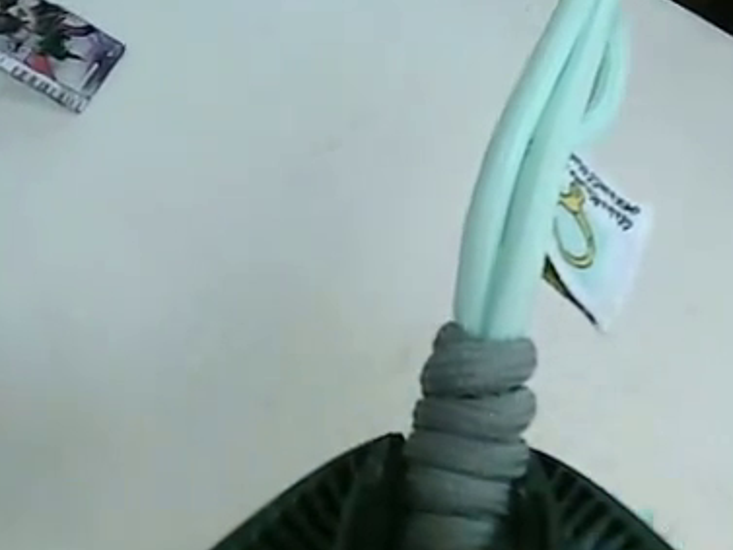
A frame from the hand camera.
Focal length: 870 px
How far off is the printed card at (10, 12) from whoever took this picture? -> approximately 494 millimeters
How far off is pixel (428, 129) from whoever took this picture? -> approximately 469 millimeters
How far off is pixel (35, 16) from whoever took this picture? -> approximately 497 millimeters
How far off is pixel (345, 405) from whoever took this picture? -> approximately 393 millimeters
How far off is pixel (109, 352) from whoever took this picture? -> approximately 417 millimeters
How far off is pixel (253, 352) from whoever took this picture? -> approximately 411 millimeters
